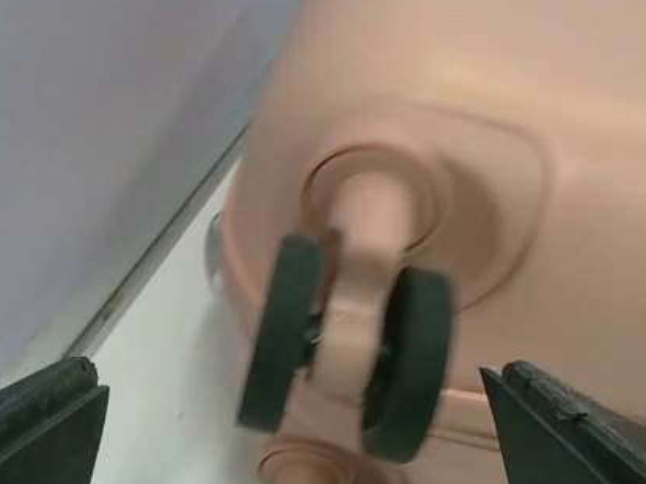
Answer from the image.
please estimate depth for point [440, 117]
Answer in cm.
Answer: 20 cm
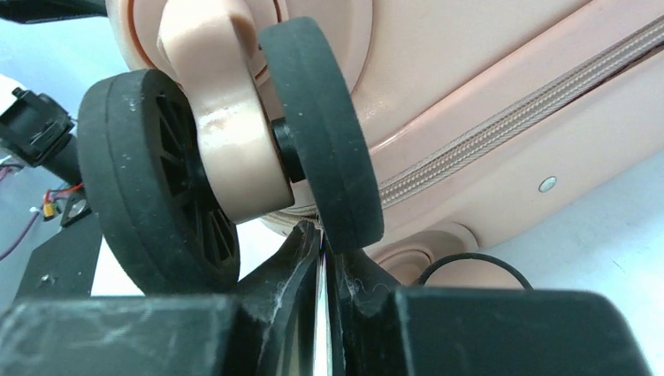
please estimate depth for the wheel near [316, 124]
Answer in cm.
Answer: 8 cm
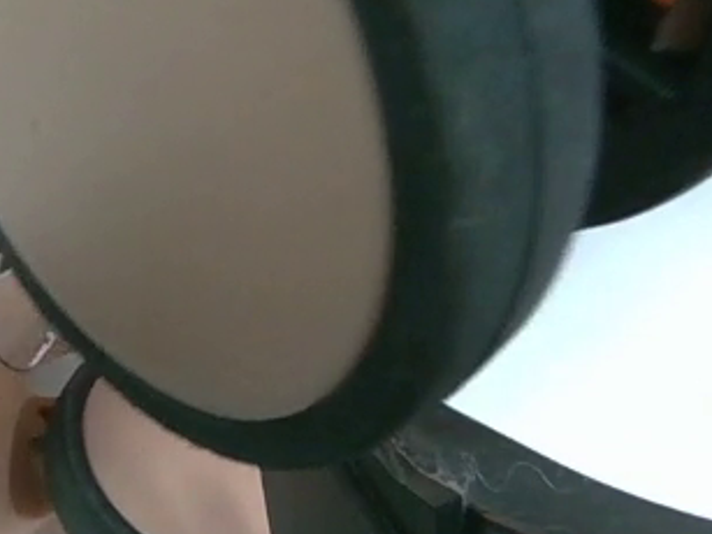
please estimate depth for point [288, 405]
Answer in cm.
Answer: 7 cm
